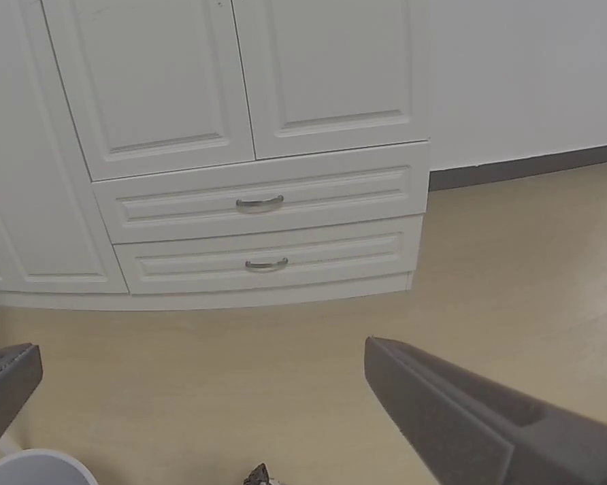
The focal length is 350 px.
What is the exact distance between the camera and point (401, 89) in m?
0.710

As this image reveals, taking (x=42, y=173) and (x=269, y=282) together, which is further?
(x=269, y=282)

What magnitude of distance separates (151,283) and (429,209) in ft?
3.436

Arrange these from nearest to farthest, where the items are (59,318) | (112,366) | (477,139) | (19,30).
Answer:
(19,30), (112,366), (59,318), (477,139)

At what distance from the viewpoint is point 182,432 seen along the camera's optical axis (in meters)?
0.700

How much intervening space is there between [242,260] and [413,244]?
0.439m

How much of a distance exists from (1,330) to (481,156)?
1.920 meters

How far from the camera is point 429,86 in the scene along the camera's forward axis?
2.325 ft

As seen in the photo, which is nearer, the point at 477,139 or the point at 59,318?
the point at 59,318

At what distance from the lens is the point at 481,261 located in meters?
1.129

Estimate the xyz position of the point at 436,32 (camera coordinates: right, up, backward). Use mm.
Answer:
(523, 720, -1150)

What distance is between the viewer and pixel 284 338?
0.925m

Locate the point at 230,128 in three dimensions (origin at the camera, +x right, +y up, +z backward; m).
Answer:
(-0.147, 0.238, -0.705)

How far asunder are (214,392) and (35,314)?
2.242 feet

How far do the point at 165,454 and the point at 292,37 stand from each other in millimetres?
878

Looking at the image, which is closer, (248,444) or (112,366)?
(248,444)

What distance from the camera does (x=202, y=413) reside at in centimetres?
74.3

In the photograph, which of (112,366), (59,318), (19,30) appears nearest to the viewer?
(19,30)

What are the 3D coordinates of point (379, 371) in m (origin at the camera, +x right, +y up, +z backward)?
(0.022, -0.037, -0.103)

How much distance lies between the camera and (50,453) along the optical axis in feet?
1.327

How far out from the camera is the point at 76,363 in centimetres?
81.4

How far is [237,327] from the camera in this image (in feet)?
3.132

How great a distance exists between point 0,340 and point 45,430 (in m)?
0.402
